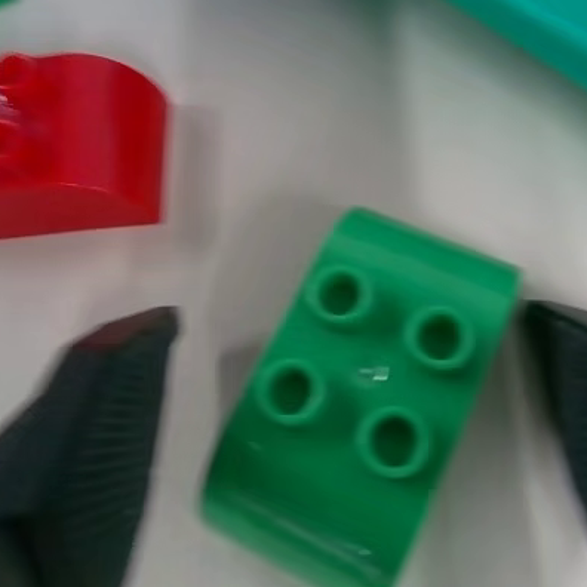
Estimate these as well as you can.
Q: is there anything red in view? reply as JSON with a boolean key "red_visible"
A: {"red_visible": true}
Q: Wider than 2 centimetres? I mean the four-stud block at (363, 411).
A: yes
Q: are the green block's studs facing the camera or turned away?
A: The studs are facing the camera.
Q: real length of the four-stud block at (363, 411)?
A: 5.4 centimetres
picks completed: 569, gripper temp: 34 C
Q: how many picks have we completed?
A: 569 picks
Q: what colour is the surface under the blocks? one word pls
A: White
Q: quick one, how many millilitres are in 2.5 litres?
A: There are 2500 millilitres in 2.5 litres.
